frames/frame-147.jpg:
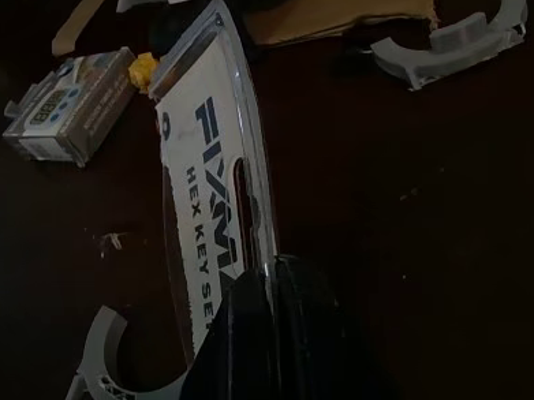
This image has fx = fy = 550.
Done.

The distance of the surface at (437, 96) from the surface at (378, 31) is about 6 cm.
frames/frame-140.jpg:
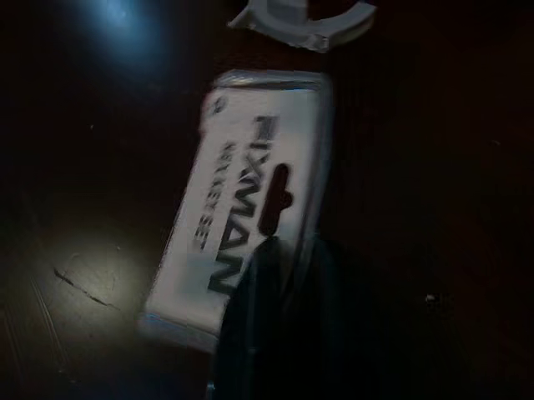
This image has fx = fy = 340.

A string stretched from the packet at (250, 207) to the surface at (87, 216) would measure 7 cm.
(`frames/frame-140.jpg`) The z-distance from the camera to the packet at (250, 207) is 12 cm.
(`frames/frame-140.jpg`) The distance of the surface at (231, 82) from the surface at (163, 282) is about 8 cm.
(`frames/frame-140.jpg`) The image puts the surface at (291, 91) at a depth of 13 cm.
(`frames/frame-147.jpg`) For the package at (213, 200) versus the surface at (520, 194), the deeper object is the surface at (520, 194).
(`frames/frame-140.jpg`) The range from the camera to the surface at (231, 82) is 13 cm.
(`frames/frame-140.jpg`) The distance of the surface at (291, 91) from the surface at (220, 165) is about 4 cm.
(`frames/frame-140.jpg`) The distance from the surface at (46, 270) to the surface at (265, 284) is 10 cm.
